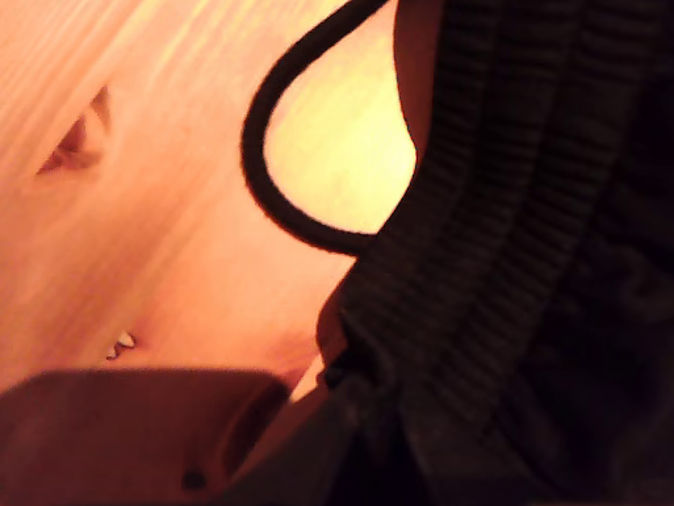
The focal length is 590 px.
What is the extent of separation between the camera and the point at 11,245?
17.0 cm

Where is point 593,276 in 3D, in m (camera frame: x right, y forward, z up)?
(0.074, 0.169, -0.007)

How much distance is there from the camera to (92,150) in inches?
6.70

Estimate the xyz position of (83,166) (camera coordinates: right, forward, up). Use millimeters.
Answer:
(-70, 170, 24)

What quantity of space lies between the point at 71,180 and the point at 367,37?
0.09 m

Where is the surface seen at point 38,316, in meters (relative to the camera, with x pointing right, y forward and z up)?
(-0.081, 0.167, -0.017)

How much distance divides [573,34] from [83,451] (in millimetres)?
173

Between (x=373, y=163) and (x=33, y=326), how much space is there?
0.339 feet

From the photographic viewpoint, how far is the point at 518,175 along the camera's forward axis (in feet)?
0.56

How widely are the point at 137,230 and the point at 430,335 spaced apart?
86mm

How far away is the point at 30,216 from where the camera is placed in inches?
6.69

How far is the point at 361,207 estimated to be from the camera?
0.543ft

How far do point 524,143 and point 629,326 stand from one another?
2.36 inches

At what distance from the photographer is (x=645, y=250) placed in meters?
0.17

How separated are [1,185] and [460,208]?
130mm

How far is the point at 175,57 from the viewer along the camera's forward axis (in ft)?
0.56

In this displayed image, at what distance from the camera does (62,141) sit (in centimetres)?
17.1

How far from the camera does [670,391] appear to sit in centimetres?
15.9
